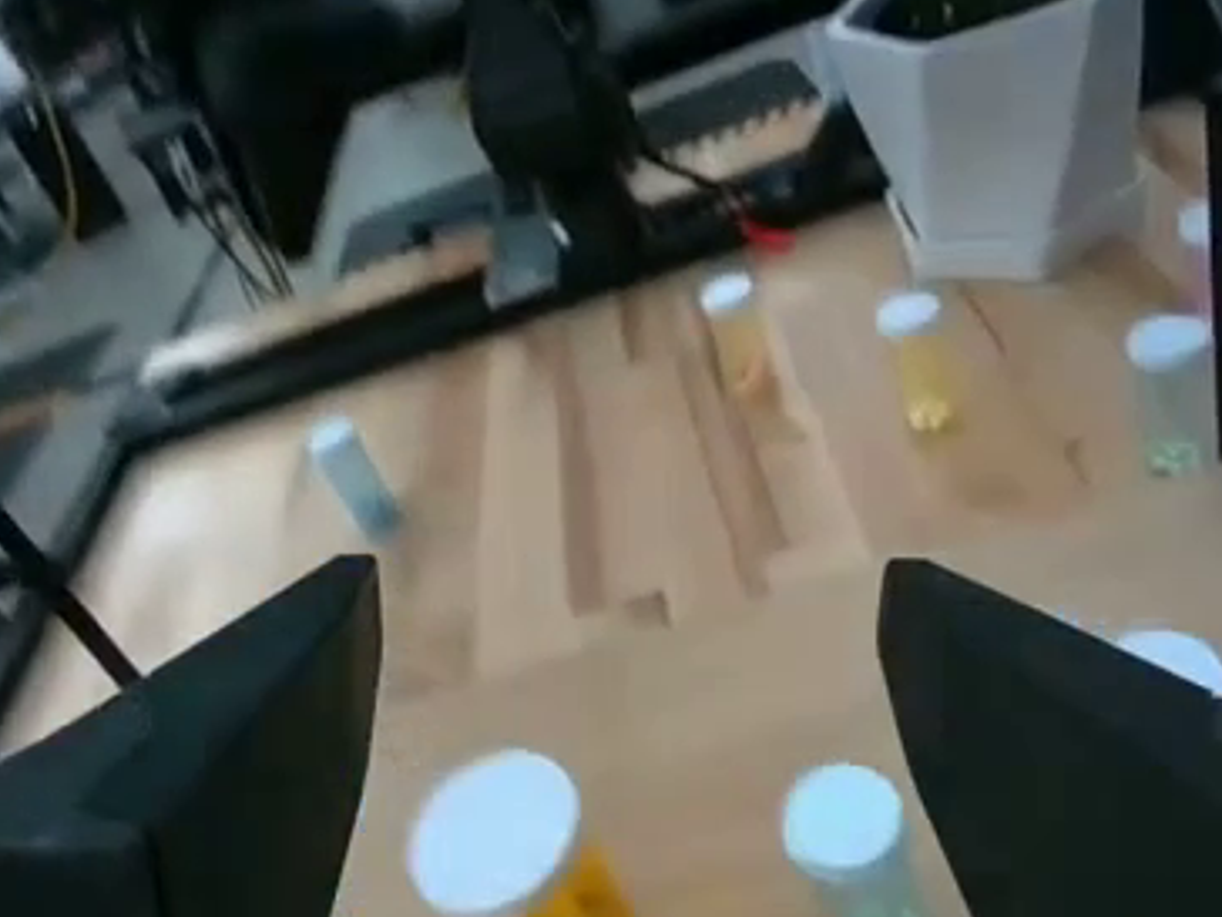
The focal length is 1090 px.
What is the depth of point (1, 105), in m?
4.132
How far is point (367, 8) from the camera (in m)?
0.355
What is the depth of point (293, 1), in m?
0.357
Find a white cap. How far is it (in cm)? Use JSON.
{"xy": [495, 838], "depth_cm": 26.4}
